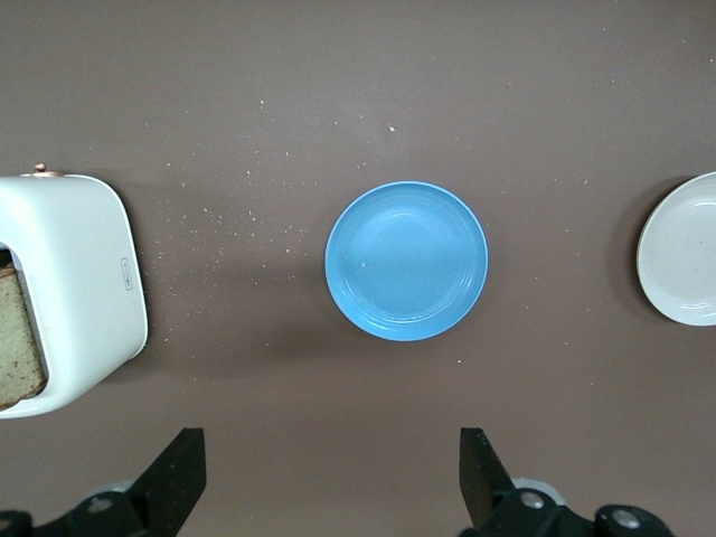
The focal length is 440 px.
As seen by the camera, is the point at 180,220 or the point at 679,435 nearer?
the point at 180,220

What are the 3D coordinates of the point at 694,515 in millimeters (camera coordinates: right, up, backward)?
(498, -363, -647)

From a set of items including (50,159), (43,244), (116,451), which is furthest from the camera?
(116,451)

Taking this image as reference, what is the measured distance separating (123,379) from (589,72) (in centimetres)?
69.9

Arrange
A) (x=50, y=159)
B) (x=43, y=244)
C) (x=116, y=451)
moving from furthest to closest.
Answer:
(x=116, y=451), (x=50, y=159), (x=43, y=244)

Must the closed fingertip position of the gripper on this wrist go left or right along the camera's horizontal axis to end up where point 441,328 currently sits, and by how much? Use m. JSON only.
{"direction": "right", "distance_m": 0.111}

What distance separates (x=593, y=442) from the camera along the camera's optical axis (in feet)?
2.02

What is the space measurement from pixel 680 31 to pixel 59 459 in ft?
3.14

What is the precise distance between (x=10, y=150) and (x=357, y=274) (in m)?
0.43

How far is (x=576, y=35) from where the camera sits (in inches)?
19.70

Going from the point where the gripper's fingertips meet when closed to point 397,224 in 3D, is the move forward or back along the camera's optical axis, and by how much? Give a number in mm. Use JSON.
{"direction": "forward", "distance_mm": 367}

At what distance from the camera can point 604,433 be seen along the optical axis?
61.3 cm

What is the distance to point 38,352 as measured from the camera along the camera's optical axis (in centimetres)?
39.3

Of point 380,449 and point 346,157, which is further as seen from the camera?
point 380,449

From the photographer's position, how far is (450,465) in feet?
2.02

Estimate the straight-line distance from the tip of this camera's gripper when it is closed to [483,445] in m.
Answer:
0.06

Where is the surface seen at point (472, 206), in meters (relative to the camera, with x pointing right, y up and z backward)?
(0.138, 0.083, -0.538)

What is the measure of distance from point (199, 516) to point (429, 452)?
0.34 m

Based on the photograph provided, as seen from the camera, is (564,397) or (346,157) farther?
(564,397)

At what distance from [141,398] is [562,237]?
59.1 centimetres

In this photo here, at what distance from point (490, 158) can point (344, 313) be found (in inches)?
10.46

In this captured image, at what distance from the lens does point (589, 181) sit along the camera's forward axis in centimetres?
53.7

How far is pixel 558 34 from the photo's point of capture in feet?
1.64

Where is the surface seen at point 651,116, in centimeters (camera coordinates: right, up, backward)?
(35.3, 19.0, -52.2)

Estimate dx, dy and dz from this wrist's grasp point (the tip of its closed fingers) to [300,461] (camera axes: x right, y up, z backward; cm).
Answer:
(-7.6, -20.2, -44.1)

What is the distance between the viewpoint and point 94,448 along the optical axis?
58.8 cm

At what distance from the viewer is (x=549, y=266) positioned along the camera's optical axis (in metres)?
0.56
